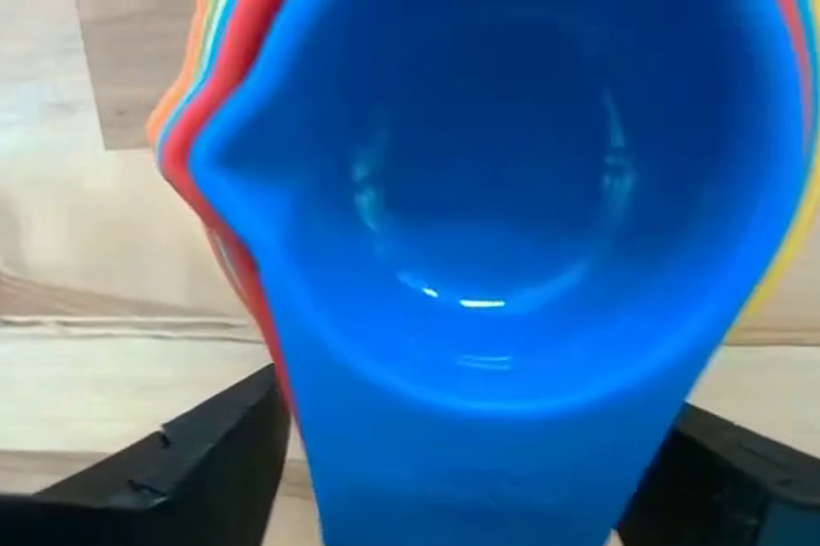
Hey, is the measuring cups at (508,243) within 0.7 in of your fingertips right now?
nope
